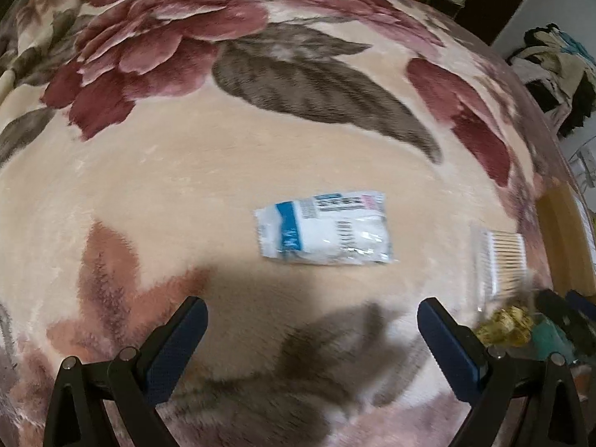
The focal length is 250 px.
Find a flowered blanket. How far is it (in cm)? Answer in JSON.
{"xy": [157, 105], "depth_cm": 22.5}
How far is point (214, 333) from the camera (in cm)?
14.7
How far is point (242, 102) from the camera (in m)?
0.242
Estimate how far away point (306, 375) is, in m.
0.142
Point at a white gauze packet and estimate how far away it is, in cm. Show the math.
Position in the image: (333, 227)
Edges: (258, 235), (386, 226)
Span in the image = √((386 − 258)² + (235 − 226)²) = 128 px
Physical span ≈ 9.2 cm
Depth = focal length × physical span / span in the image = 250 × 9.2 / 128 = 18.0 cm
